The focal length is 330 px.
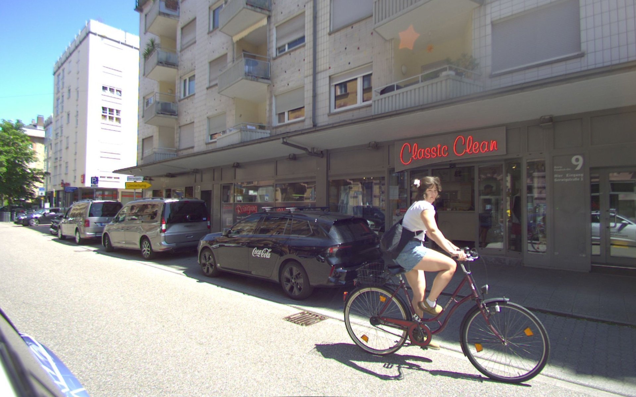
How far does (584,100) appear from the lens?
658cm

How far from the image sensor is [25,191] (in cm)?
4535

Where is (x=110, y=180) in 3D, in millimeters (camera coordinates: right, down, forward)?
(-20141, -1634, 32784)

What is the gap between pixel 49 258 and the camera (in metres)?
9.83

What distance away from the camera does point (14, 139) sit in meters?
43.5

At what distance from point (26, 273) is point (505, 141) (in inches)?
449

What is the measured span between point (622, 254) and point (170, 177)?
1703cm

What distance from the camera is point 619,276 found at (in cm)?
661

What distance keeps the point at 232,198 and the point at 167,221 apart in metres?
7.40

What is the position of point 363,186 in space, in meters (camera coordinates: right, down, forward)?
(1.71, -0.35, 11.10)

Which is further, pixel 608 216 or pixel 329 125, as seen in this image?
pixel 329 125

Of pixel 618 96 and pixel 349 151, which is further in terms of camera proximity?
pixel 349 151

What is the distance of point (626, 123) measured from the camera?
667 centimetres

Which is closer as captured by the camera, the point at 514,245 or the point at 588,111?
the point at 588,111

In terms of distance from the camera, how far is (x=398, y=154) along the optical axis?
9980 millimetres

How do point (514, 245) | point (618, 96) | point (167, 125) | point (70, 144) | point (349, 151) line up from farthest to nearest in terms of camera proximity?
point (70, 144), point (167, 125), point (349, 151), point (514, 245), point (618, 96)

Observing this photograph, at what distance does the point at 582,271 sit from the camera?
7.00 metres

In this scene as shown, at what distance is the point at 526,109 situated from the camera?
7168 mm

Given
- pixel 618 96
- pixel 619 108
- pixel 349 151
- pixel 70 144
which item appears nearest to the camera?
pixel 618 96

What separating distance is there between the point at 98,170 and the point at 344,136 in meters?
30.9

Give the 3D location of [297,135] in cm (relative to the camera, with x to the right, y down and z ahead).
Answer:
(-47, -185, 1022)

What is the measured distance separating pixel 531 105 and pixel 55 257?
43.8ft

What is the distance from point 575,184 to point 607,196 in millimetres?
568
